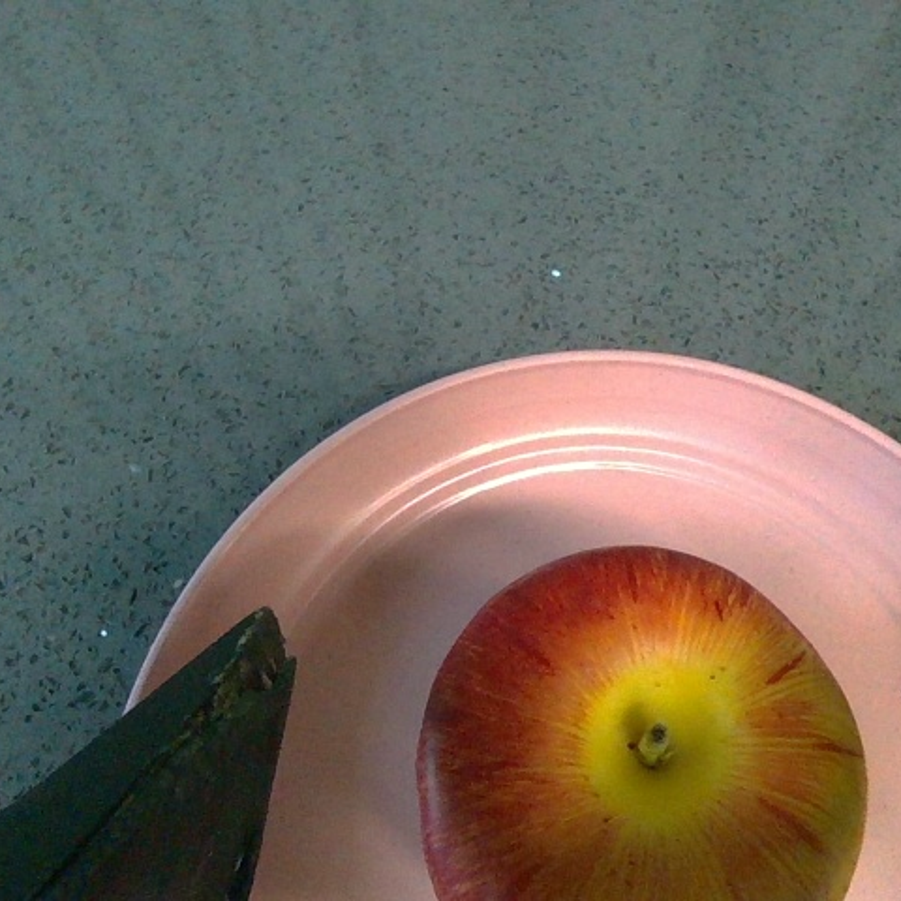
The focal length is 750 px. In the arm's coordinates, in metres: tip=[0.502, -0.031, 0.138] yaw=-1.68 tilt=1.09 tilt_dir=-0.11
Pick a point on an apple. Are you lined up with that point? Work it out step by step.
Apple: pixel (637, 736)
Spot straight below the gripper: (575, 646)
Error right in the image ≈ 0.008 m
Error up in the image ≈ -0.013 m
Image right, in the arm's axes = (cos(yaw), sin(yaw)) = (cos(-1.68), sin(-1.68)) = (-0.109, -0.994)
Image up, in the arm's axes = (-sin(yaw), cos(yaw)) = (0.994, -0.109)
Move = error right × image right + error up × image up = 0.008 × (-0.109, -0.994) + (-0.013) × (0.994, -0.109) = (-0.014, -0.007) m
Target = tip + move = (0.502, -0.031) + (-0.014, -0.007) = (0.488, -0.038) m
Length of the move = √((-0.014)² + (-0.007)²) = 0.016 m
Lined up (within 0.02 m)? 0.016 < 0.02, so yes
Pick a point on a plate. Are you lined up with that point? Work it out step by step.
Plate: pixel (503, 468)
Spot straight below the gripper: (575, 646)
Error right in the image ≈ -0.011 m
Error up in the image ≈ 0.063 m
Image right, in the arm's axes = (cos(yaw), sin(yaw)) = (cos(-1.68), sin(-1.68)) = (-0.109, -0.994)
Image up, in the arm's axes = (-sin(yaw), cos(yaw)) = (0.994, -0.109)
Move = error right × image right + error up × image up = -0.011 × (-0.109, -0.994) + 0.063 × (0.994, -0.109) = (0.064, 0.004) m
Target = tip + move = (0.502, -0.031) + (0.064, 0.004) = (0.566, -0.027) m
Length of the move = √(0.064² + 0.004²) = 0.064 m
Lined up (within 0.02 m)? 0.064 ≥ 0.02, so no
